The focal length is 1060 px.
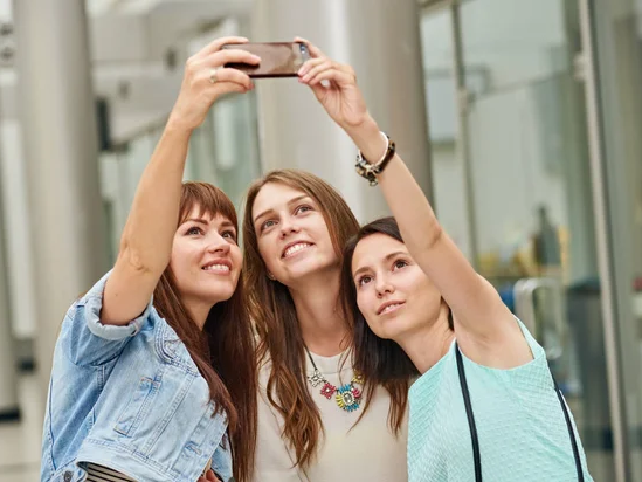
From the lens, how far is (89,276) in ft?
31.2

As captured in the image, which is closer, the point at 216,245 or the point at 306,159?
the point at 216,245

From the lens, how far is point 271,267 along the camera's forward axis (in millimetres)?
3054

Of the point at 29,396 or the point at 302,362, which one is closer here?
the point at 302,362

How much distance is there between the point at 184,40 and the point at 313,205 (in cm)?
1294

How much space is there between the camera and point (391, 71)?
383 centimetres

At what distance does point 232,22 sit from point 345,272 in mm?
10653

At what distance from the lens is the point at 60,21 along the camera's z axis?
31.1ft

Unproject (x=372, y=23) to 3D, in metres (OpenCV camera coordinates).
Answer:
(0.18, -0.78, 3.80)

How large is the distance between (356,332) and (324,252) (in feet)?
0.81

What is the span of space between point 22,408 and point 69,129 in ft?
19.9

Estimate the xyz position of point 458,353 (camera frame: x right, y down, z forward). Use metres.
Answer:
(0.31, 0.25, 2.39)

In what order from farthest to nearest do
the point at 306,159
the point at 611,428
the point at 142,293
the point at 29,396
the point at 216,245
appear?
the point at 29,396 → the point at 611,428 → the point at 306,159 → the point at 216,245 → the point at 142,293

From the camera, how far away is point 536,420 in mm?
2277

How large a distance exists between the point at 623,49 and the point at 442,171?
183cm

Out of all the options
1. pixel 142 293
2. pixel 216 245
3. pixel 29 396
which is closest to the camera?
pixel 142 293

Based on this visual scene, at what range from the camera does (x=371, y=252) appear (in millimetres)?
2797

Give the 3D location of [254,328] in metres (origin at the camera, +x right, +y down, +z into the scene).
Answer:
(-0.20, 0.26, 3.20)

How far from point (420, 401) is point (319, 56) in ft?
2.78

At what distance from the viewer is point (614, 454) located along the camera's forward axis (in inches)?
237

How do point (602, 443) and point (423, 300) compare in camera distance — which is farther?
point (602, 443)

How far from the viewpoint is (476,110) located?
708 cm

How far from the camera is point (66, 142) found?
934 centimetres
